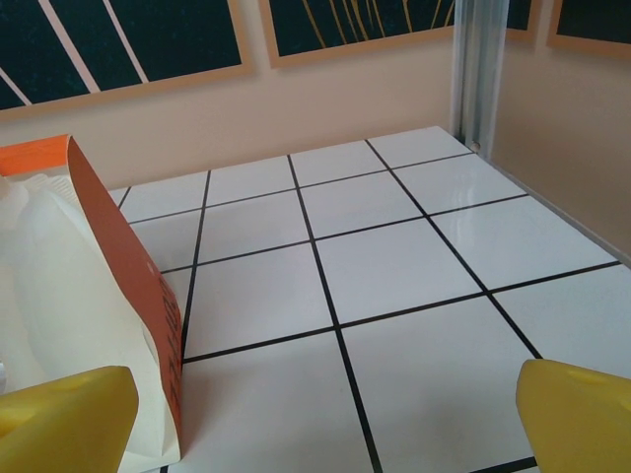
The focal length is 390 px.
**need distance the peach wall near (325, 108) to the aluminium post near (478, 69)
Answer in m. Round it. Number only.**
0.19

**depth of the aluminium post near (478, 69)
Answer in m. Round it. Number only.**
0.46

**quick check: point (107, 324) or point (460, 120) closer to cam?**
point (107, 324)

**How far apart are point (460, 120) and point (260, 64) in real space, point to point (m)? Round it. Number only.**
0.26

